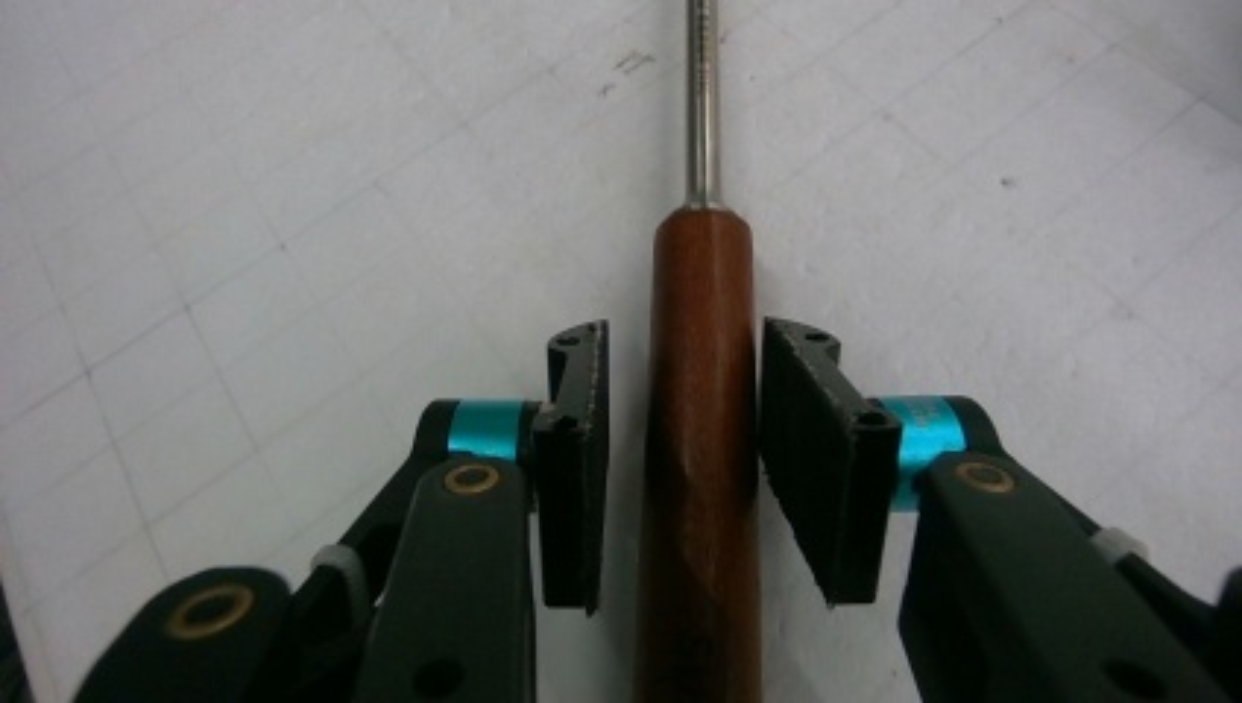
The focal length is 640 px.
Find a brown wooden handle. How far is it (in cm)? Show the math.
Pixel: (701, 560)
Edge pixels: (648, 455), (754, 455)
Size in pixels = 754 − 648 = 106 px
Actual size ≈ 1.4 cm
Distance from the camera = focal length × actual size ÷ size in pixels = 640 × 1.4 ÷ 106 = 8.5 cm
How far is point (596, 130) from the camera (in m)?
0.141
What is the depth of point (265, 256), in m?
0.139
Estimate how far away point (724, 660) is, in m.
0.077
